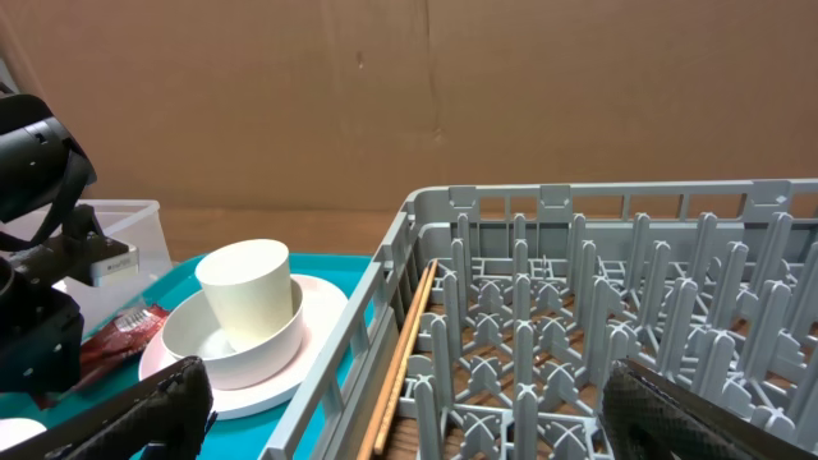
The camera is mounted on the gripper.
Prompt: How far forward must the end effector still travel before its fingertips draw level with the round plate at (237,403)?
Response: 15.7cm

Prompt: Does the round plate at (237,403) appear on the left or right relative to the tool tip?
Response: Left

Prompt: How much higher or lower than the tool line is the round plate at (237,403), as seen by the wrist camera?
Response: Down by 18.0cm

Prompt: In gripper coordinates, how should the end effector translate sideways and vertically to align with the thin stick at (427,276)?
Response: Right by 2.1cm and down by 15.6cm

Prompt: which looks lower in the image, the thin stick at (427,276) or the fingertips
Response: The fingertips

